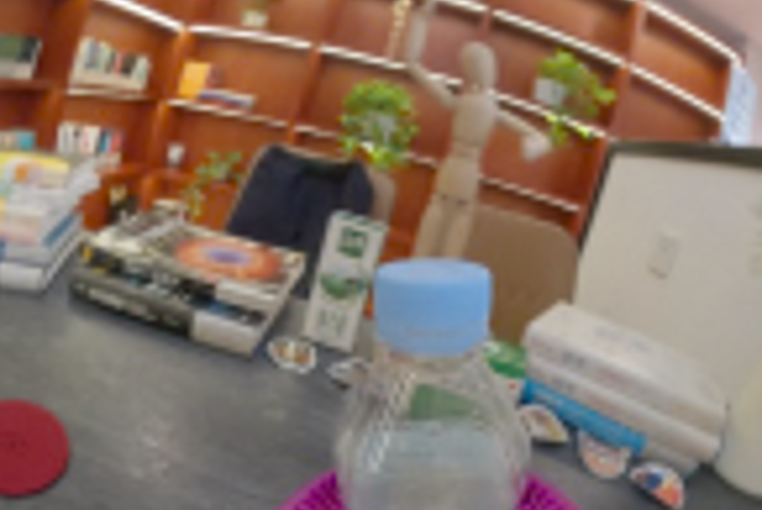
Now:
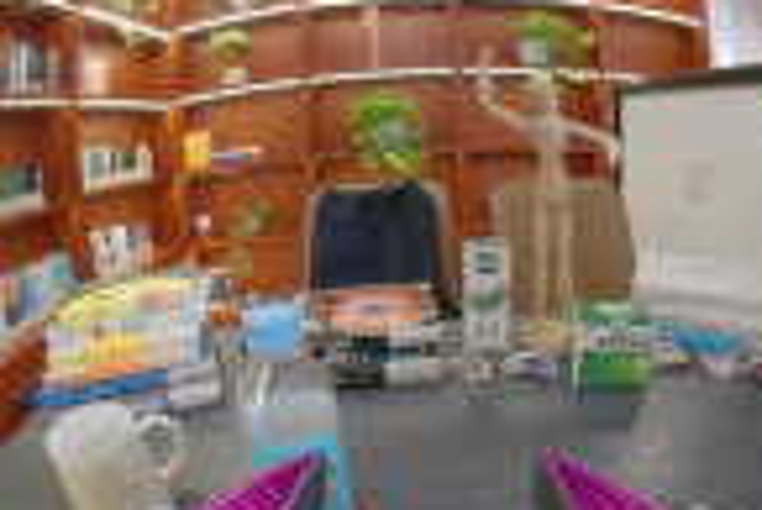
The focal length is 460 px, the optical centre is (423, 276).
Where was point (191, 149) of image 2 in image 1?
[188, 78]
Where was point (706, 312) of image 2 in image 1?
[607, 391]
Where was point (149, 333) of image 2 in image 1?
[10, 202]
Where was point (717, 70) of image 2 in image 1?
[721, 147]
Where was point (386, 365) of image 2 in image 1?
[197, 315]
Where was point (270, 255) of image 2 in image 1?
[225, 205]
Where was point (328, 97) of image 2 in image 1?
[334, 70]
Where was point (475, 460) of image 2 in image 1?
[220, 455]
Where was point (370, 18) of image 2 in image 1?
[401, 7]
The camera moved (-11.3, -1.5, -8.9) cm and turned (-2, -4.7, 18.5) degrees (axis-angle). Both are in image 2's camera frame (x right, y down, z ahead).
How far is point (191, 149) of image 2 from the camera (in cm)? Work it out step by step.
Same point in image 1: (188, 78)
Lens distortion: too large to triangulate
Estimated depth ≈ 231.3 cm
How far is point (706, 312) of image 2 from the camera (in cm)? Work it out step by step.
Same point in image 1: (607, 391)
Lens distortion: too large to triangulate
Estimated depth ≈ 48.0 cm
